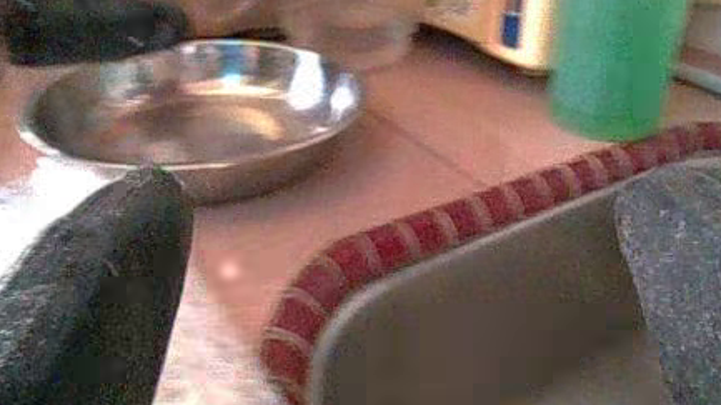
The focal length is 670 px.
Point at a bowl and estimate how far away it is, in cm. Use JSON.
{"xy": [192, 112], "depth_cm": 37.4}
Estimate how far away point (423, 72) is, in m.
0.435
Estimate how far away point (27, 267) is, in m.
0.068
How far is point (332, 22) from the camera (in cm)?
44.9
